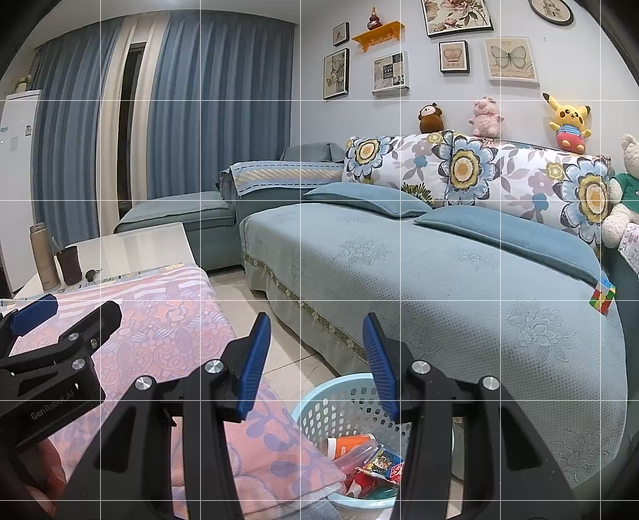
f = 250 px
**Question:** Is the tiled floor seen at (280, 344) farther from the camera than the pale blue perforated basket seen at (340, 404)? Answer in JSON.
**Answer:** {"value": true}

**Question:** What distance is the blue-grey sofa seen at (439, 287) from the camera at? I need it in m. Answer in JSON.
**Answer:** {"value_m": 0.429}

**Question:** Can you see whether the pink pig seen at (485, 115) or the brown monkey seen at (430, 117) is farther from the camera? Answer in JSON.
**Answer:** {"value": "brown monkey"}

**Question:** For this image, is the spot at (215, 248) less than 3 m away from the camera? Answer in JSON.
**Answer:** {"value": true}

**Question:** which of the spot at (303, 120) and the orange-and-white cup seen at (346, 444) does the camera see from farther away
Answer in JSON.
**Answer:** {"value": "spot at (303, 120)"}

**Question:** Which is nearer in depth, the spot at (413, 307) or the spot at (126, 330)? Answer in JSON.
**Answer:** {"value": "spot at (126, 330)"}

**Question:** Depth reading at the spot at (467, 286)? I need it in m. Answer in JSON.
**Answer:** {"value_m": 0.418}

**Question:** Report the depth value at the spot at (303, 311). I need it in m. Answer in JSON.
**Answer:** {"value_m": 0.785}

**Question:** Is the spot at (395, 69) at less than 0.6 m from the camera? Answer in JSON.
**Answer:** {"value": false}

